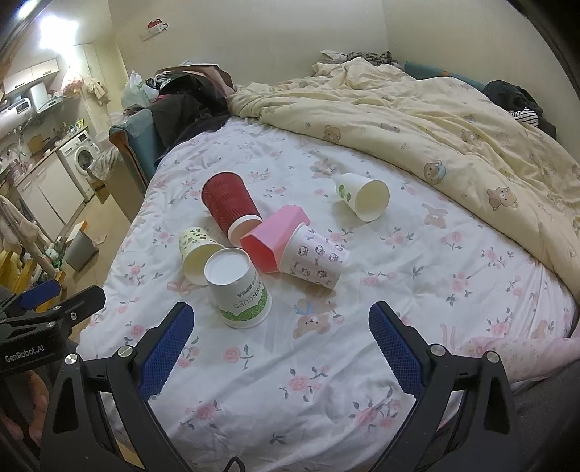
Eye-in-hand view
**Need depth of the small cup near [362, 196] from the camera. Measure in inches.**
12.7 inches

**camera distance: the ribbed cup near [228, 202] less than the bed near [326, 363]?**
no

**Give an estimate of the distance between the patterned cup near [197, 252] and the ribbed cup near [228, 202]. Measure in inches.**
4.1 inches

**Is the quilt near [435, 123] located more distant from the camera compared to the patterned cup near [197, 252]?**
yes

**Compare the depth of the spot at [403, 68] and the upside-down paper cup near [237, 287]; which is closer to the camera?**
the upside-down paper cup near [237, 287]

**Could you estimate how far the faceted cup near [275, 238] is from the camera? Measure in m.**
0.285 meters

